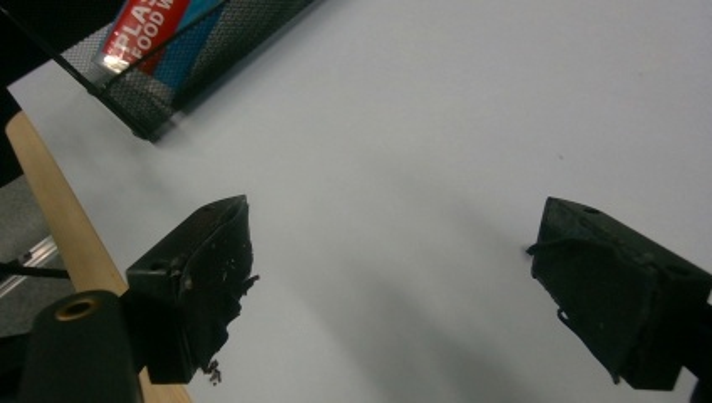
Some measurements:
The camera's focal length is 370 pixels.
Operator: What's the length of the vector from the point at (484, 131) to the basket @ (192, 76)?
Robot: 9.1 inches
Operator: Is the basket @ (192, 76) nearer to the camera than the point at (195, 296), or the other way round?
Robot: The point at (195, 296)
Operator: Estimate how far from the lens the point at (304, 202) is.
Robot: 9.3 inches
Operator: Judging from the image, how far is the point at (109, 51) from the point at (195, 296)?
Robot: 10.6 inches
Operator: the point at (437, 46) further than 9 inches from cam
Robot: Yes
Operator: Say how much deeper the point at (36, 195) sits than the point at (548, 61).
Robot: 2.3 inches
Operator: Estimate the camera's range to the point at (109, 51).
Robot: 10.2 inches
